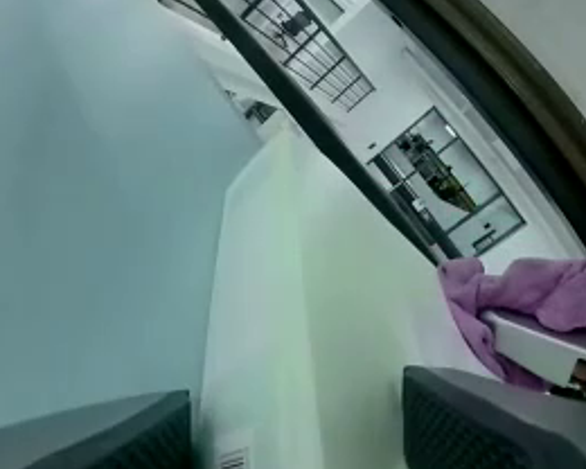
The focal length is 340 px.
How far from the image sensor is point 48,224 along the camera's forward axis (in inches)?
4.69

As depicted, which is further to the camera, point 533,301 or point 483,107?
point 483,107

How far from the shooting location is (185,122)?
24.6cm

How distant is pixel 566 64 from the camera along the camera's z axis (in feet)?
10.301

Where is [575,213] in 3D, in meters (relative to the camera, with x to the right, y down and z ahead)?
(0.300, -0.019, 0.298)

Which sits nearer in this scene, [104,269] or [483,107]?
[104,269]

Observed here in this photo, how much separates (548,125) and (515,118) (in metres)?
0.036

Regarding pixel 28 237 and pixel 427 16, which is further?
pixel 427 16

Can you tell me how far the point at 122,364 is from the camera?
4.35 inches

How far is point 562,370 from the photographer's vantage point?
0.175 meters

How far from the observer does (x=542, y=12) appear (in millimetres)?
2855

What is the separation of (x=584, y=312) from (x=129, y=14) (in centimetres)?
46.2

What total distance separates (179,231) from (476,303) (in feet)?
0.689

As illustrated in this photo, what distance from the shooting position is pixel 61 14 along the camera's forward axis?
0.199 m

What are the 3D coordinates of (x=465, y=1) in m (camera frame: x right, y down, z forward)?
(0.185, -0.250, 0.295)

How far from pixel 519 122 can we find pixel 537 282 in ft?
0.626

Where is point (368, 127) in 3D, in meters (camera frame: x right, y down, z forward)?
(1.513, -2.146, 6.523)

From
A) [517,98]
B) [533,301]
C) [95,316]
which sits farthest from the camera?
[517,98]

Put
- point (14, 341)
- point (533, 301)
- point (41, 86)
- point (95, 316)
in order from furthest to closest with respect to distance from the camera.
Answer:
point (533, 301) → point (41, 86) → point (95, 316) → point (14, 341)

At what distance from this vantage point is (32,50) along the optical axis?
0.159 meters

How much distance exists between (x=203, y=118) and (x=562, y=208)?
0.372m

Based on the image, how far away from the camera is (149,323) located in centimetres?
12.9

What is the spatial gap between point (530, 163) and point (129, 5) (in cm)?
45.8
